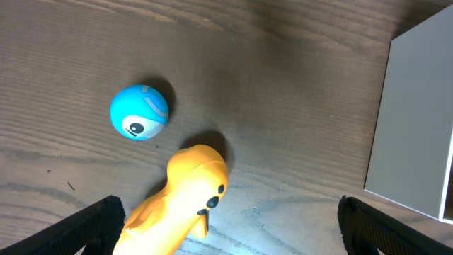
The yellow duck-like toy at pixel (x=168, y=215): still ahead of the fingertips after they advance 100 millimetres in the direction they face?
A. Yes B. No
Answer:
B. No
The blue ball toy at pixel (x=139, y=106): still ahead of the fingertips after they advance 58 millimetres in the direction they face?
A. No B. Yes
Answer:
B. Yes
Figure out whether the blue ball toy at pixel (x=139, y=106) lies left or right of the hand.
A. right B. left
Answer:
B. left
From the wrist camera's point of view, how high or low is the yellow duck-like toy at pixel (x=168, y=215) relative to the gripper's aim?
A. up by 93 millimetres B. down by 93 millimetres
Answer:
B. down by 93 millimetres
